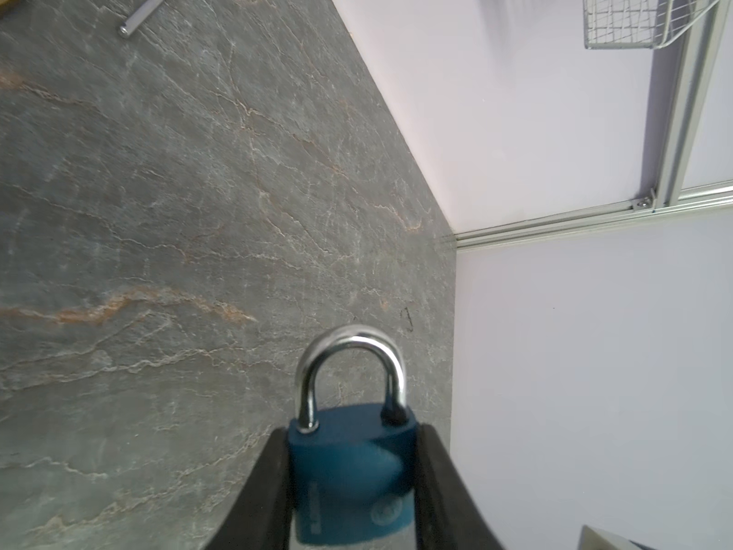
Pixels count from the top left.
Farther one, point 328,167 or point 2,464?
Point 328,167.

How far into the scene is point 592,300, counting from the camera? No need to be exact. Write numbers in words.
Sixty-five centimetres.

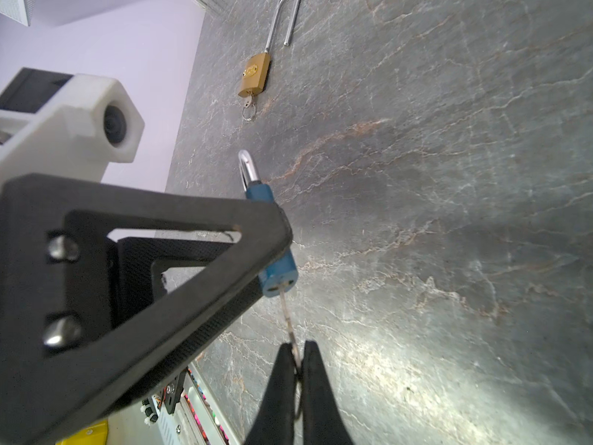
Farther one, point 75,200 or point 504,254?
Point 504,254.

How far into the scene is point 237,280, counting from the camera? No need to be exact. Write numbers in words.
Eight centimetres.

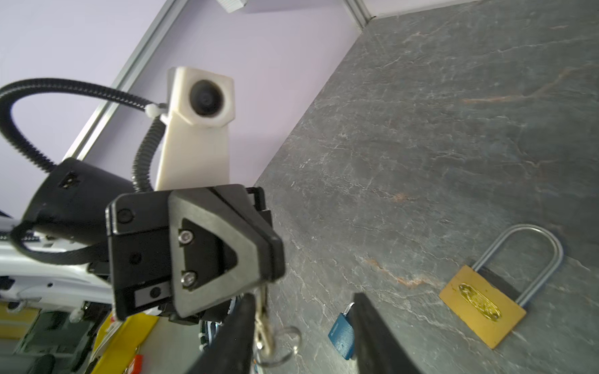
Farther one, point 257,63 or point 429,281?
Point 257,63.

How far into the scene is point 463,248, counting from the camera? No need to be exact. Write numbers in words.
Twenty-six centimetres.

